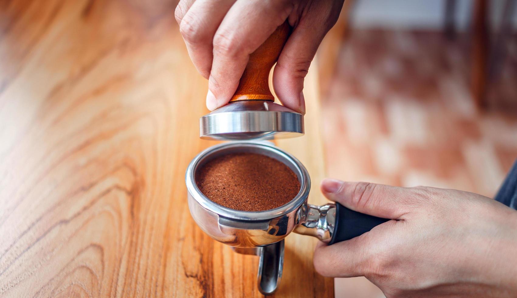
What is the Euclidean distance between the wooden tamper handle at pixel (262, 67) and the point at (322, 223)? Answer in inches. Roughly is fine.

Approximately 4in.

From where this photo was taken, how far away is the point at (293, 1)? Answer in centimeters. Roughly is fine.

Approximately 26cm.

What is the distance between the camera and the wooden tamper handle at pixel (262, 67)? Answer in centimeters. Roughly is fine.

Approximately 28cm.

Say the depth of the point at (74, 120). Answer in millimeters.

Approximately 384mm.

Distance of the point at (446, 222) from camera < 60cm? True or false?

True.

